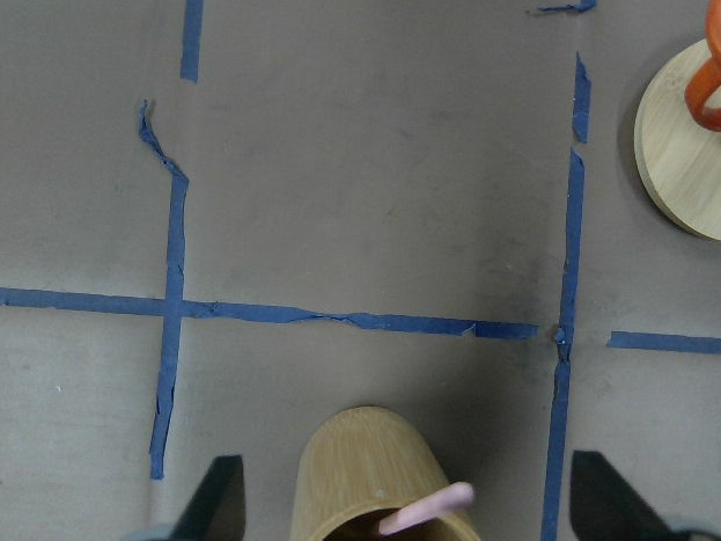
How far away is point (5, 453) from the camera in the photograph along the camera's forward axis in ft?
1.02

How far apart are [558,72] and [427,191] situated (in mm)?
108

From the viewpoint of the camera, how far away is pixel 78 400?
0.31 meters

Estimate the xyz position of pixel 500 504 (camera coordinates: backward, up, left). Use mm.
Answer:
(-325, -143, -85)

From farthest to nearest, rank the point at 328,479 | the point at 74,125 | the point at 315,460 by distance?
the point at 74,125
the point at 315,460
the point at 328,479

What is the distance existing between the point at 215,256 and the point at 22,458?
162mm

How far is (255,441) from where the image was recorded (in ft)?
1.04

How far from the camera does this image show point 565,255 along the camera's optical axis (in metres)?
0.32

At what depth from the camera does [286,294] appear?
12.49 inches

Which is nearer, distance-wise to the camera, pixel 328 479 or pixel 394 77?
pixel 328 479

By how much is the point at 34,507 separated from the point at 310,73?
11.86 inches

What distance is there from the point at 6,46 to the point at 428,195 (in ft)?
0.85

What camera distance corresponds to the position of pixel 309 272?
1.042 feet

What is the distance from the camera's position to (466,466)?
0.32 metres

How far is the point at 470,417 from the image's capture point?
323mm

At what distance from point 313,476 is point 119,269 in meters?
0.17

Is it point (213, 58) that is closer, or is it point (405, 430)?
point (405, 430)

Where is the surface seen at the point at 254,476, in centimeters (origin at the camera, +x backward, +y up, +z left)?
(-31.8, -12.2, 6.3)

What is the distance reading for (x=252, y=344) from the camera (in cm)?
31.7

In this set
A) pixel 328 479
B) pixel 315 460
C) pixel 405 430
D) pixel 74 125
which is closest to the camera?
pixel 328 479

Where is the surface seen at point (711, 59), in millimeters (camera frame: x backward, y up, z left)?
(-206, 83, -138)
